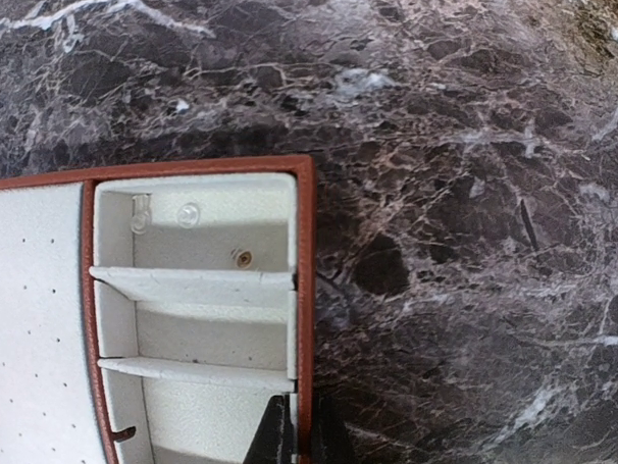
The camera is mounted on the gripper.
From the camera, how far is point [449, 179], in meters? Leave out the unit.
0.096
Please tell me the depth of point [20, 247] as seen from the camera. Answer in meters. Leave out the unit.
0.081
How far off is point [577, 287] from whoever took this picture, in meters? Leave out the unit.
0.093
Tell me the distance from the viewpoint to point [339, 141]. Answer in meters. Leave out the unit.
0.098
